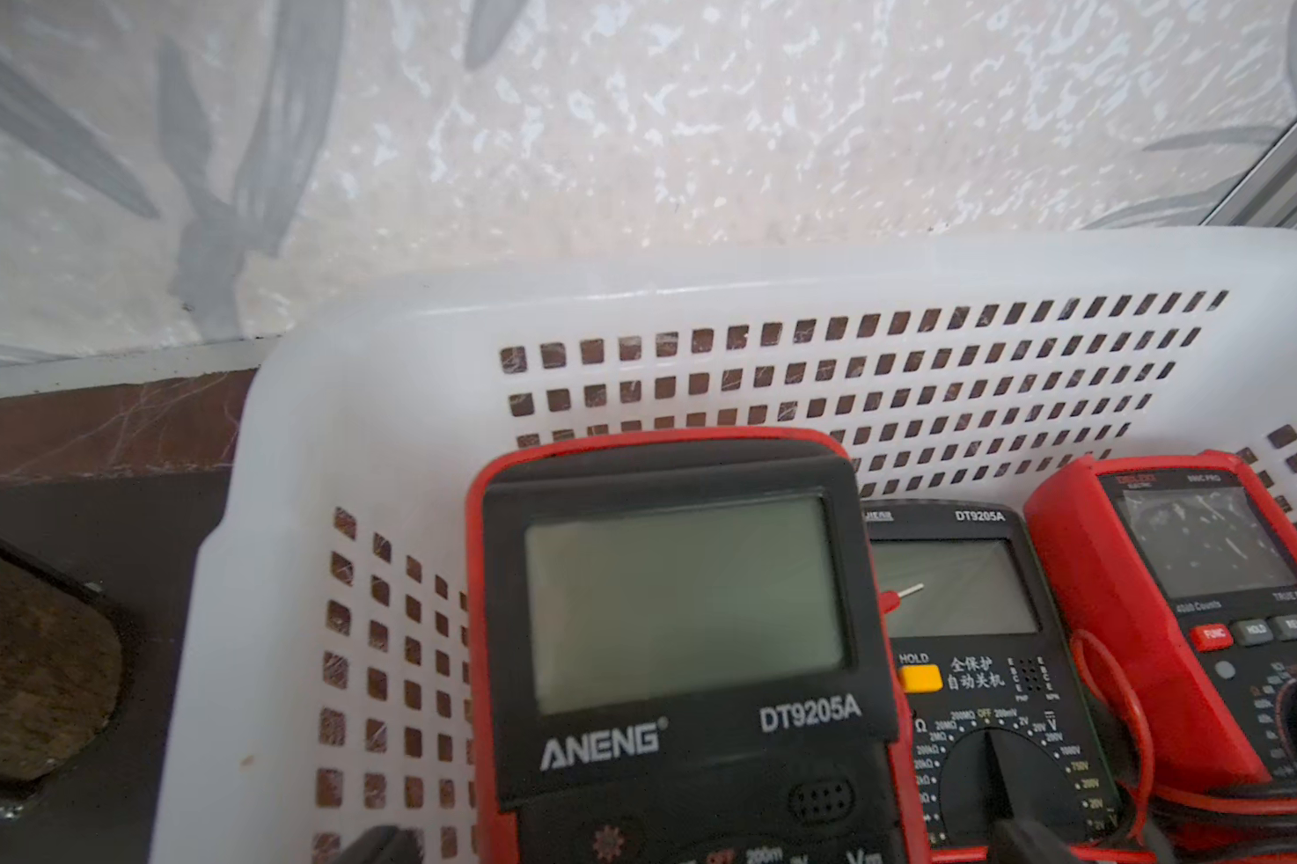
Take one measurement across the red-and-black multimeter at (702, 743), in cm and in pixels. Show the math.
True size ≈ 8.2 cm
Edges: (477, 753), (909, 735)
Size in pixels = sqrt((909 - 477)^2 + (753 - 735)^2) = 432 px
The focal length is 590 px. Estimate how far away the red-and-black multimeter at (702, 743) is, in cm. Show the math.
Distance = focal length * true size / size in pixels = 590 * 8.2 / 432 = 11.2 cm
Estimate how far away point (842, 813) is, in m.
0.111
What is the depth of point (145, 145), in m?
0.210
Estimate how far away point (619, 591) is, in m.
0.114
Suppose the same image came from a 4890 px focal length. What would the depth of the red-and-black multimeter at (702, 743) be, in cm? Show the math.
Distance = focal length * true size / size in pixels = 4890 * 8.2 / 432 = 92.8 cm
